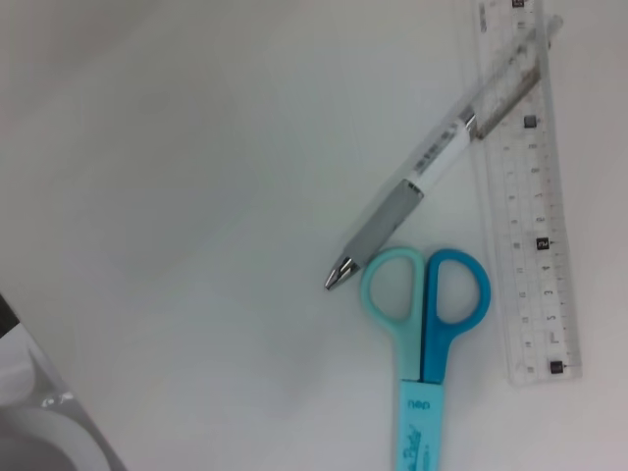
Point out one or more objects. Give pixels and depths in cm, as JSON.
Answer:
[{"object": "scissors", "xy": [425, 323], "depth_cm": 24.7}]

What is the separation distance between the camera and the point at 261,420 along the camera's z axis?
250 mm

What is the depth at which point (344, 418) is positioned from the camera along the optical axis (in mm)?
248

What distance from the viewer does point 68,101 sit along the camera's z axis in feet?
0.895

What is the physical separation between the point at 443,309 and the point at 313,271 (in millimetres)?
57

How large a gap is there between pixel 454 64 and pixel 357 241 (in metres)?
0.090

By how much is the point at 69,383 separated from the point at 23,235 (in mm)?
68

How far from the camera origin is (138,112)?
27.0cm

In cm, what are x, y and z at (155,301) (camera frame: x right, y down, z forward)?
(-7.2, 2.8, 25.9)

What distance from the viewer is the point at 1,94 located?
276 mm

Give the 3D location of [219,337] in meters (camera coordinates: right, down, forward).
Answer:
(-0.043, 0.043, 0.255)

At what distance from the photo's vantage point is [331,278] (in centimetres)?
25.1

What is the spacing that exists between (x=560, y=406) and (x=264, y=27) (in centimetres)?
20.6

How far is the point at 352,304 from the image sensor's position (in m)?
0.253

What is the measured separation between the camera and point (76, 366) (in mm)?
258
